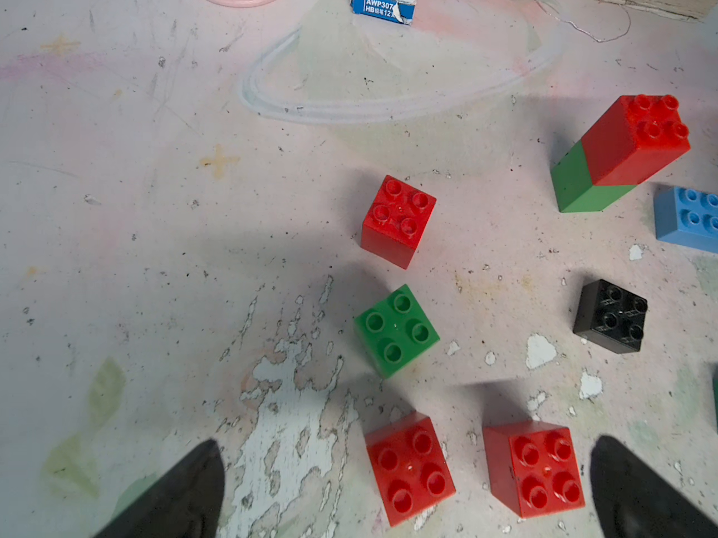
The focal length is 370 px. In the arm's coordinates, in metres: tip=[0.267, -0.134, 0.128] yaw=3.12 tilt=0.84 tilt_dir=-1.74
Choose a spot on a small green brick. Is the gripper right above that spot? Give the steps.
Small green brick: pixel (398, 334)
Going straight down, the gripper lands at: (370, 410)
Offset right in the image ≈ 0.009 m
Offset up in the image ≈ 0.035 m
Image right, in the arm's axes = (cos(yaw), sin(yaw)) = (cos(3.12), sin(3.12)) = (-1.000, 0.022)
Image up, in the arm's axes = (-sin(yaw), cos(yaw)) = (-0.022, -1.000)
Move = offset right · image right + offset up · image up = 0.009 · (-1.000, 0.022) + 0.035 · (-0.022, -1.000) = (-0.010, -0.035) m
Target = tip + move = (0.267, -0.134) + (-0.010, -0.035) = (0.257, -0.169) m
Distance to move = √((-0.010)² + (-0.035)²) = 0.036 m
Lined up (within 0.02 m)? 0.036 ≥ 0.02, so no
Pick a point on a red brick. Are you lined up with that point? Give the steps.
Red brick: pixel (413, 477)
Going straight down, the gripper lands at: (370, 410)
Offset right in the image ≈ 0.016 m
Offset up in the image ≈ -0.023 m
Image right, in the arm's axes = (cos(yaw), sin(yaw)) = (cos(3.12), sin(3.12)) = (-1.000, 0.022)
Image up, in the arm's axes = (-sin(yaw), cos(yaw)) = (-0.022, -1.000)
Move = offset right · image right + offset up · image up = 0.016 · (-1.000, 0.022) + (-0.023) · (-0.022, -1.000) = (-0.015, 0.023) m
Target = tip + move = (0.267, -0.134) + (-0.015, 0.023) = (0.252, -0.111) m
Distance to move = √((-0.015)² + 0.023²) = 0.027 m
Lined up (within 0.02 m)? 0.027 ≥ 0.02, so no
